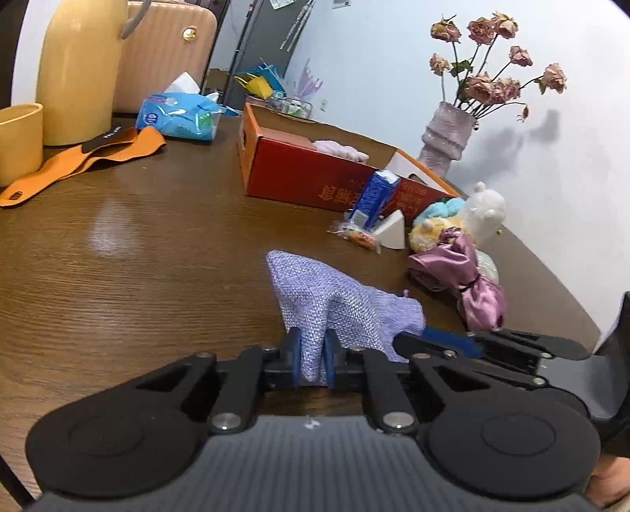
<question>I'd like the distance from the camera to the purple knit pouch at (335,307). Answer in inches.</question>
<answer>6.8 inches</answer>
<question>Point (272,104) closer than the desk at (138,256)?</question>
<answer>no</answer>
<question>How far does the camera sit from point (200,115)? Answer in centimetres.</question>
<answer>39.4 centimetres</answer>
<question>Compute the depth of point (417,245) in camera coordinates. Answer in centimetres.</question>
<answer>33.3 centimetres</answer>
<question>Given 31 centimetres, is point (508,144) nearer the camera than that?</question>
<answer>no</answer>
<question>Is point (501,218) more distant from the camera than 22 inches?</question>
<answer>no</answer>
